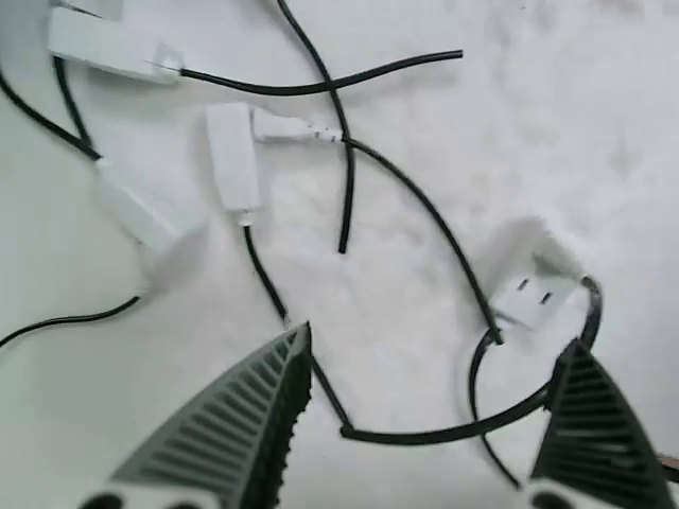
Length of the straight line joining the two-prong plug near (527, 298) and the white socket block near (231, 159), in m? The distance is about 0.167 m.
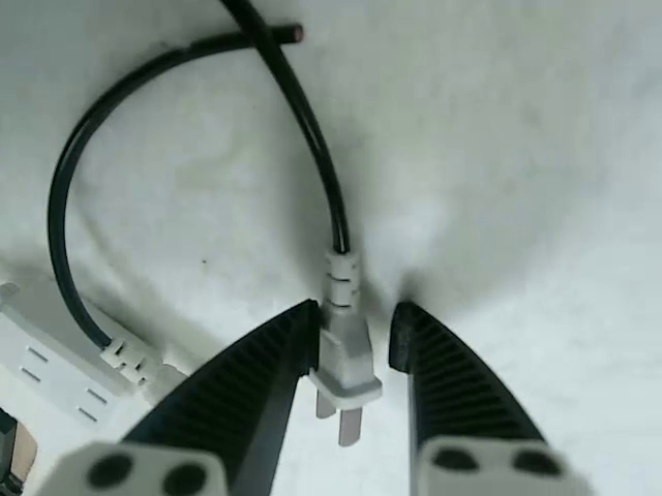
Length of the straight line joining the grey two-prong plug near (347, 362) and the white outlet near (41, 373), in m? The distance is about 0.105 m.
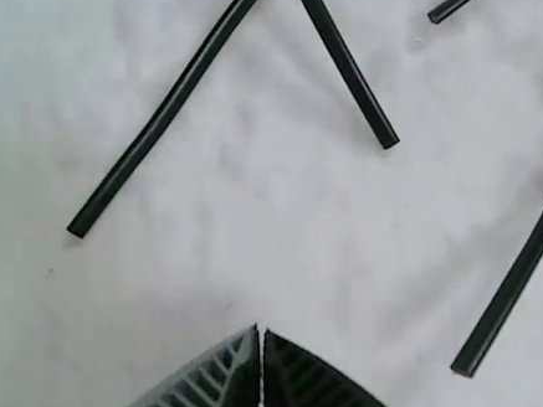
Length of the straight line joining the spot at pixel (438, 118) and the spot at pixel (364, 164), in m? The distance is about 0.022 m.
